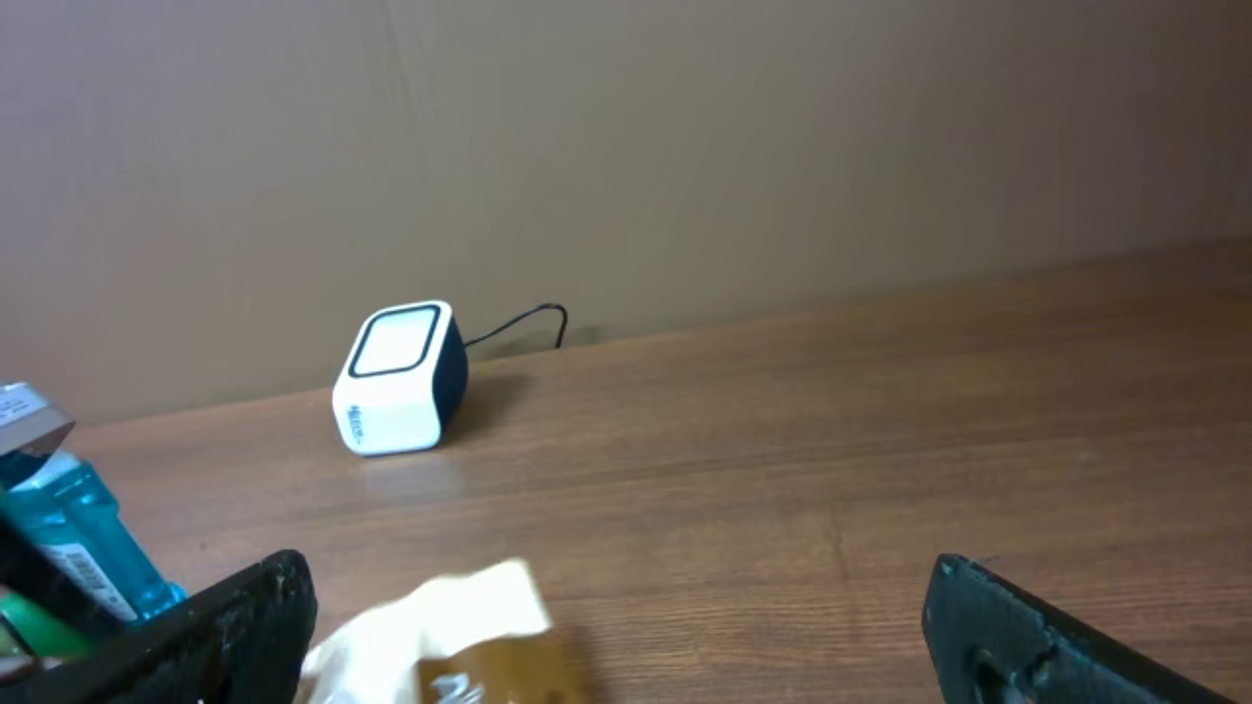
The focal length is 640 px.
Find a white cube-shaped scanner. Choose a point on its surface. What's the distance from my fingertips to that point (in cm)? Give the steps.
Where the fingertips would meet: at (618, 583), depth ≈ 9.5 cm
White cube-shaped scanner: at (398, 394), depth ≈ 50.2 cm
Ahead = object depth − fingertip depth = 50.2 − 9.5 = 40.7 cm
Right of the fingertips ≈ -17.5 cm
Down from the fingertips ≈ 0.0 cm
Distance = √(ahead² + right² + down²) = √(40.7² + (-17.5)² + 0.0²) = 44.3 cm
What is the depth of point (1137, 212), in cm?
56.2
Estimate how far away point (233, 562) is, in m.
0.436
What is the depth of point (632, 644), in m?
0.310
